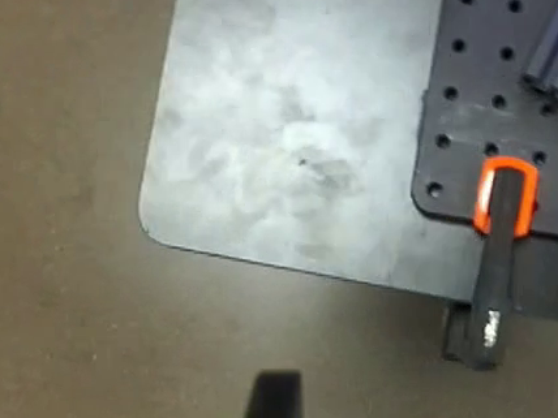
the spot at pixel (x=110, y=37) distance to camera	1.38 meters.
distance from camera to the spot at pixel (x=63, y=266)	1.35 meters.
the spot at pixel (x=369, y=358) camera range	1.29 meters.
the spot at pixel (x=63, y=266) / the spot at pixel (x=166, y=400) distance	0.23 meters.
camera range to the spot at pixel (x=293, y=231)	0.52 meters.
